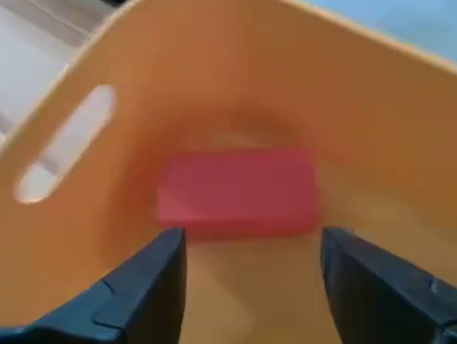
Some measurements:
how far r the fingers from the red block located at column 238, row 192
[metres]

about 0.049 metres

